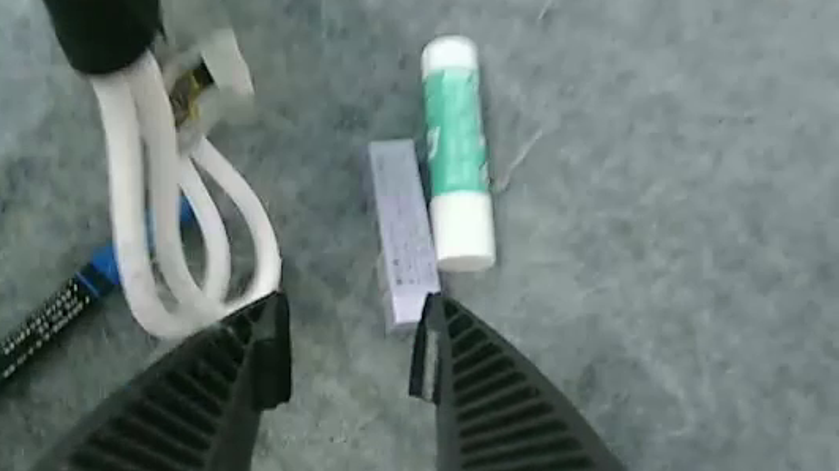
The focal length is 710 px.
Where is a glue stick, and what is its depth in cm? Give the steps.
Position in the image: (459, 147)
Edges: (443, 37), (466, 271)
Size in pixels = sqrt((466 - 443)^2 + (271 - 37)^2) = 235 px
Physical size: about 8.0 cm
Depth = focal length * physical size / size in pixels = 710 * 8.0 / 235 = 24.2 cm
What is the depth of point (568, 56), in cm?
26.3
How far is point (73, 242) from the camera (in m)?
0.219
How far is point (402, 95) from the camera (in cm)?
24.9
